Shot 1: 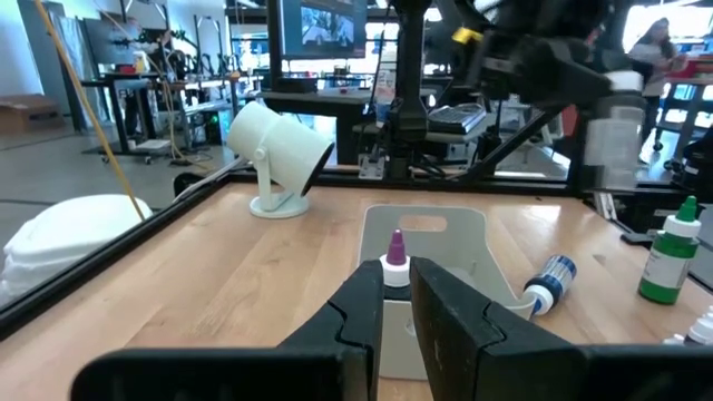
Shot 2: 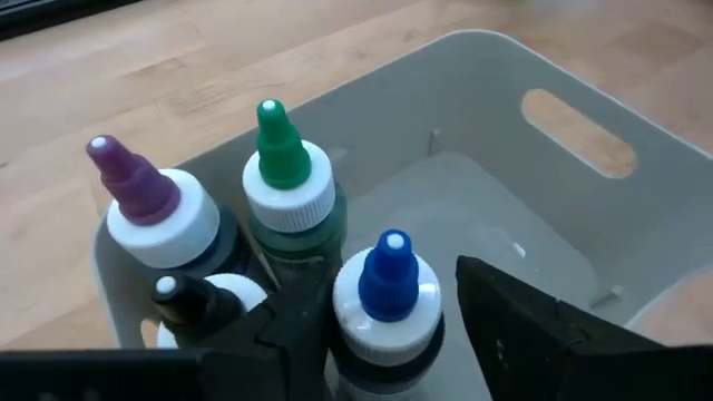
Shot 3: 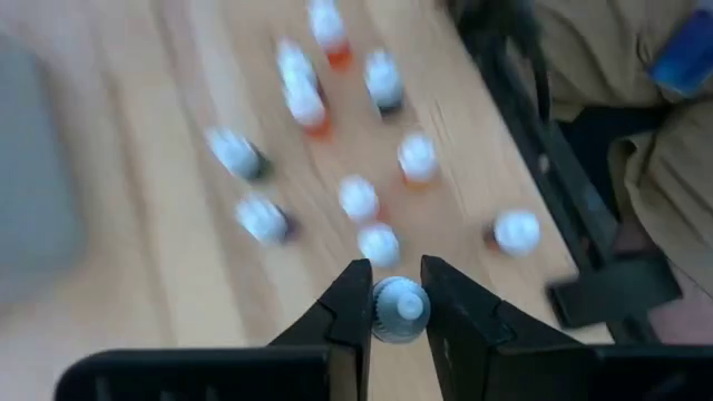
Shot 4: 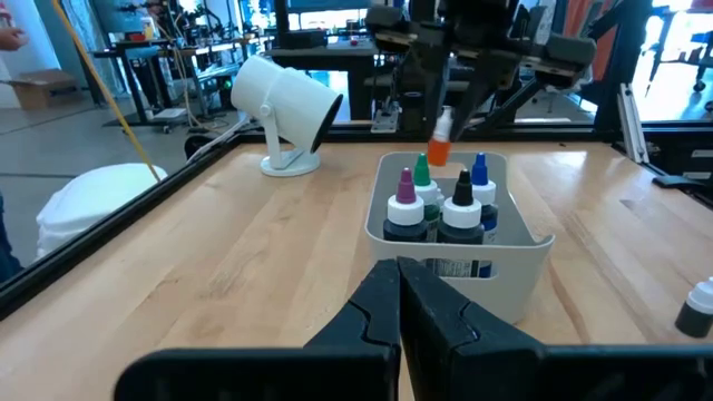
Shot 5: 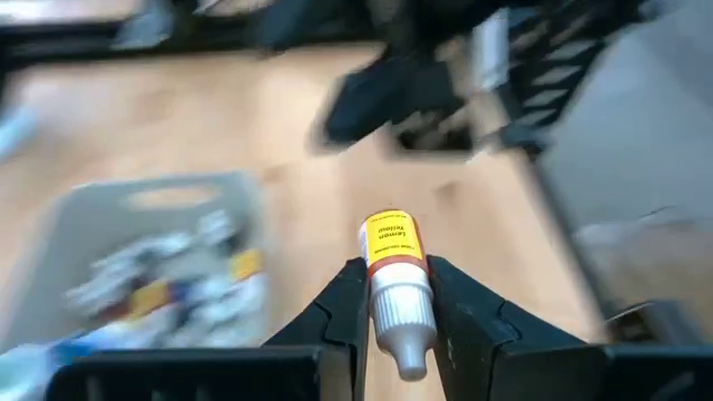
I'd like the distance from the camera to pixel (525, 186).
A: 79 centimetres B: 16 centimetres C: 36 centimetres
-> C
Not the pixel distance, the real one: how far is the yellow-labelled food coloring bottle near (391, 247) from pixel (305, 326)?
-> 3 centimetres
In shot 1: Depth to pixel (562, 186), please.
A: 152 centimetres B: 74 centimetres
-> B
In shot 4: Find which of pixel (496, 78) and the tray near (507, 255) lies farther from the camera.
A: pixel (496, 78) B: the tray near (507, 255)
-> A
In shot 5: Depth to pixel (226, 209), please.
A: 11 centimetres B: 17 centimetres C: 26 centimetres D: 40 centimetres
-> C
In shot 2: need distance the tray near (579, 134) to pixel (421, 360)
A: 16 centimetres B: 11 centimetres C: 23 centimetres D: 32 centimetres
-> C
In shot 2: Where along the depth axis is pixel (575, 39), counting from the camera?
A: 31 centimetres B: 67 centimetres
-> A
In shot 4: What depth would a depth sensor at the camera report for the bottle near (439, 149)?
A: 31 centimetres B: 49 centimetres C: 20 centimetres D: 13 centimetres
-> A
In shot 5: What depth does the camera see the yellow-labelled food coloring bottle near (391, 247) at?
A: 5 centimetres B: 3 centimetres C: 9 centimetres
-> C
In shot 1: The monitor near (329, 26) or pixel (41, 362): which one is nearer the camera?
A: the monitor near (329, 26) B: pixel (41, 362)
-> B
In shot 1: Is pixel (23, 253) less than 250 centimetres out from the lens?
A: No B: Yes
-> B
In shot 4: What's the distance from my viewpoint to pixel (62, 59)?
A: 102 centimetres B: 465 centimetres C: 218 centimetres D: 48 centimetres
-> B
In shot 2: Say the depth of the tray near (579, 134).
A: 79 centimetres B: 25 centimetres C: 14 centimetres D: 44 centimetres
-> B
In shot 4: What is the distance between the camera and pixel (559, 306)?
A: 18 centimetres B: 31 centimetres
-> B
